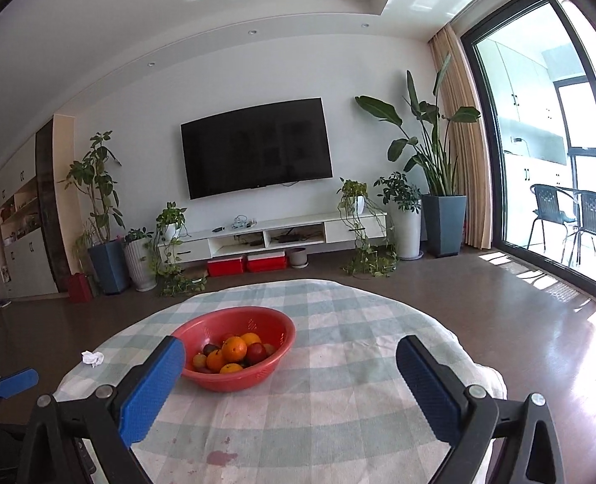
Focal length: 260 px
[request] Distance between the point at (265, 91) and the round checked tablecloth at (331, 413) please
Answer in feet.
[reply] It's about 8.2 feet.
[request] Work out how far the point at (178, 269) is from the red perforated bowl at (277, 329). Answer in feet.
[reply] Best guess: 6.5 feet.
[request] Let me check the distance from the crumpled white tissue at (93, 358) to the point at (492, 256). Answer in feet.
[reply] About 8.8 feet apart.
